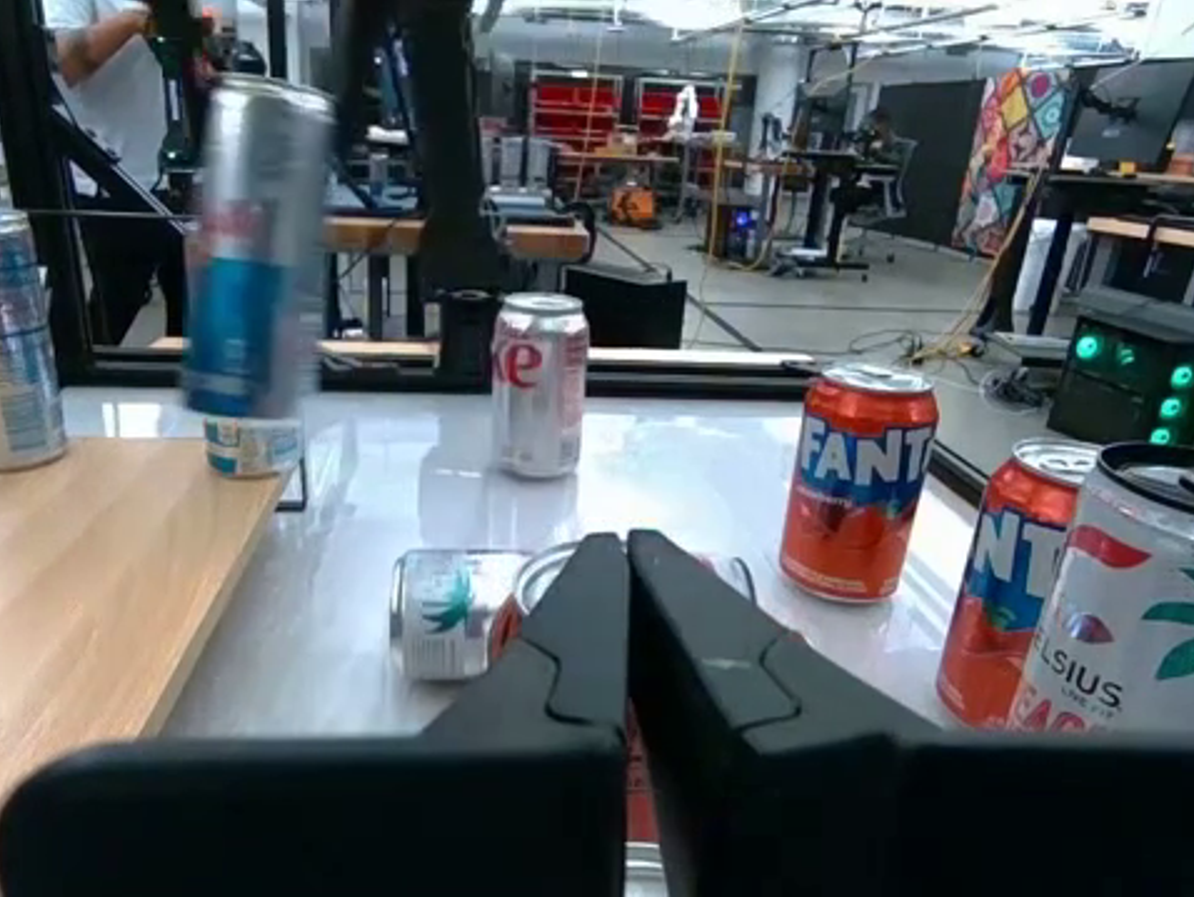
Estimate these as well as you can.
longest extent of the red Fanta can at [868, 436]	0.125 m.
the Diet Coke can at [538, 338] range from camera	0.538 m.
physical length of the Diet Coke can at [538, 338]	0.124 m.
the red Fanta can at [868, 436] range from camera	0.408 m.
